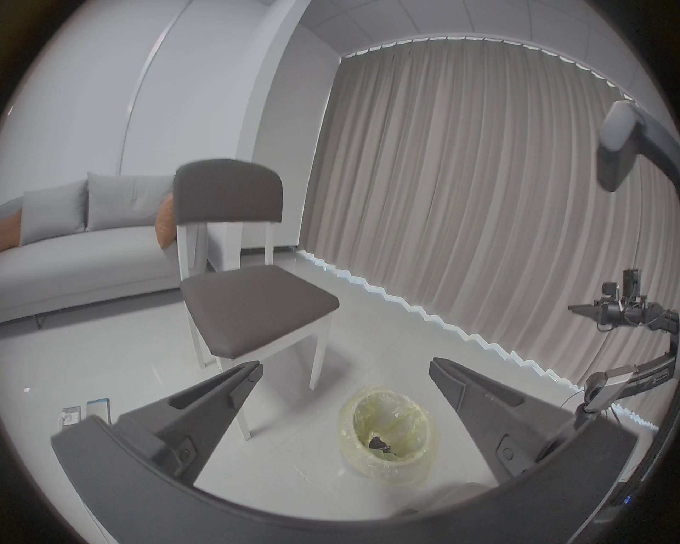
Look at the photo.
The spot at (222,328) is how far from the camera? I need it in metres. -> 0.317 m
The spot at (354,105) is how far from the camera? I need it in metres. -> 1.652 m
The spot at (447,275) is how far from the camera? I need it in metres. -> 1.370 m
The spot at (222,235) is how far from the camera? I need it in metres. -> 1.103 m
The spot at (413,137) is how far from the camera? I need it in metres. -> 1.367 m
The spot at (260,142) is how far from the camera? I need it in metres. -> 1.547 m
